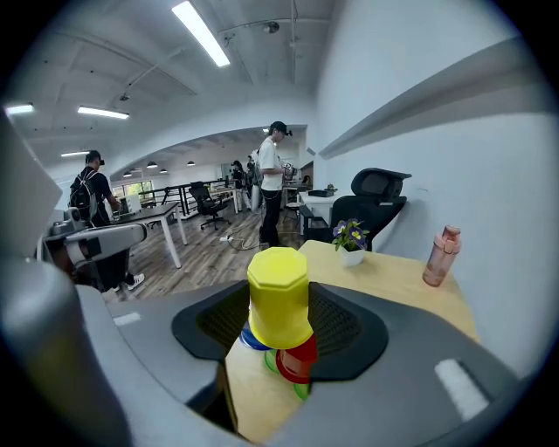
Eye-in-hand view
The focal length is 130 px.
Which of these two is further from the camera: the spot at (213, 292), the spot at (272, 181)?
the spot at (272, 181)
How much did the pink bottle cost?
Can't tell from the photo
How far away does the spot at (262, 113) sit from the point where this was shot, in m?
approximately 2.39 metres
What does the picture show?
A gripper's wide-angle view of a yellow cup held above a wooden table, with a potted plant, a pink bottle and people in an office-like room behind.
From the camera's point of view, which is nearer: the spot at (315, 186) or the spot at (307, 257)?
the spot at (307, 257)
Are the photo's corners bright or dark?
Dark, nearly black
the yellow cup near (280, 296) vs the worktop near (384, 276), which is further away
the worktop
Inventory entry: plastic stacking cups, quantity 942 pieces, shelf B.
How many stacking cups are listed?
The entry lists 942 pieces.
